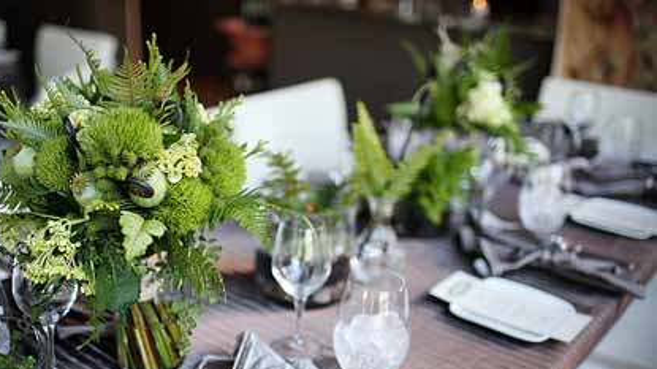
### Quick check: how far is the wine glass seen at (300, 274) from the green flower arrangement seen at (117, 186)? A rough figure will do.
31 centimetres

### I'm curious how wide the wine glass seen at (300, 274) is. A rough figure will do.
7 centimetres

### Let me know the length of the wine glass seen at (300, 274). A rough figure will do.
18 centimetres

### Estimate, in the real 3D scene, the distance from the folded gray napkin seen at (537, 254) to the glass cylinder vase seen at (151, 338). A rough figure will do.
66 centimetres

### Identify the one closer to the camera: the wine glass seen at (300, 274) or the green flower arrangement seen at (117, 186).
the green flower arrangement

